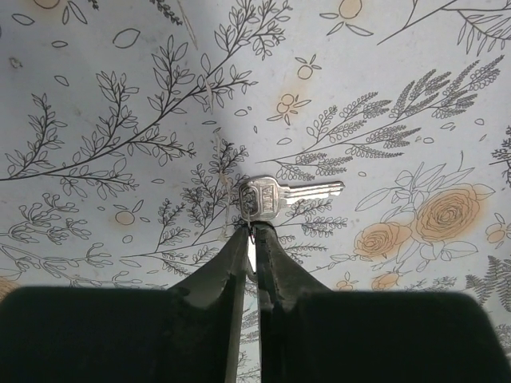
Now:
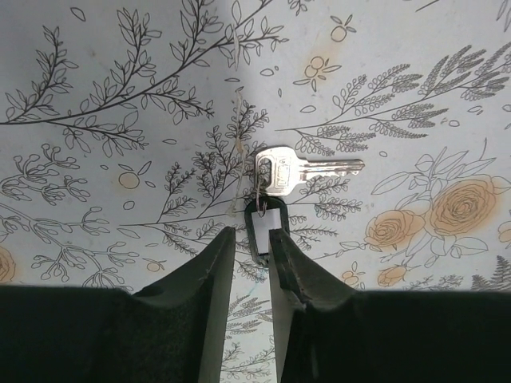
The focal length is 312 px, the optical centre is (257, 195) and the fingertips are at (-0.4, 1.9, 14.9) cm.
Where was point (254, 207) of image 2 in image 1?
[244, 232]
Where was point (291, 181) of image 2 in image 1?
[275, 206]
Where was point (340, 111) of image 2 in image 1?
[315, 140]
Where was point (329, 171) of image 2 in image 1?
[311, 194]
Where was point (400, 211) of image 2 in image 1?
[385, 223]
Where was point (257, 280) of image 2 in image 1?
[255, 295]
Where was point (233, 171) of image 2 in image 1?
[220, 202]
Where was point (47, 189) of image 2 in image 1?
[52, 231]
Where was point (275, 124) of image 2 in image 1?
[255, 157]
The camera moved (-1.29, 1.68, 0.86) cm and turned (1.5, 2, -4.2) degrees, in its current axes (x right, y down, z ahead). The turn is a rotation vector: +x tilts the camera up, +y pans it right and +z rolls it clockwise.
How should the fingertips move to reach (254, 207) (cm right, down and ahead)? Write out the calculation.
Match in image 1: (244, 232)
Lens distortion: small
With the camera's turn undone = (244, 232) rotated by (-1.5, -2, 4.2) degrees = (230, 239)
Shift in y = 239 - 207 = 32 px
Pixels from centre = 239 - 195 = 44 px
Depth = (focal length * move down - pixels from centre * move ahead) / shift = (312 * 1.68 - 44 * 0.86) / 32 = (524.16 - 37.84) / 32 = 486.32 / 32 = 15.2 cm
Right of the camera = (x - centre x) * depth / focal length = (254 - 257) * 15.2 / 312 = -0.1 cm
Down from the camera = (y - centre y) * depth / focal length = (207 - 195) * 15.2 / 312 = 0.6 cm
From the fingertips = (right, down, depth) - fingertips = (-0.1, 0.6, 15.2) - (-0.4, 1.9, 14.9) = (0.3, -1.3, 0.3) cm
If I closed now, would that point be between the fingertips? maybe
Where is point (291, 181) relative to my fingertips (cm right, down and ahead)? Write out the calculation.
Match in image 1: (275, 206)
Lens distortion: small
With the camera's turn undone = (275, 206) rotated by (-1.5, -2, 4.2) degrees = (263, 215)
Shift in y = 215 - 181 = 34 px
Pixels from centre = 215 - 195 = 20 px
Depth = (focal length * move down - pixels from centre * move ahead) / shift = (312 * 1.68 - 20 * 0.86) / 34 = (524.16 - 17.2) / 34 = 506.96 / 34 = 14.9 cm
Right of the camera = (x - centre x) * depth / focal length = (291 - 257) * 14.9 / 312 = 1.6 cm
Down from the camera = (y - centre y) * depth / focal length = (181 - 195) * 14.9 / 312 = -0.7 cm
From the fingertips = (right, down, depth) - fingertips = (1.6, -0.7, 14.9) - (-0.4, 1.9, 14.9) = (2.0, -2.6, 0.0) cm
If I closed now, would that point be between the fingertips? no
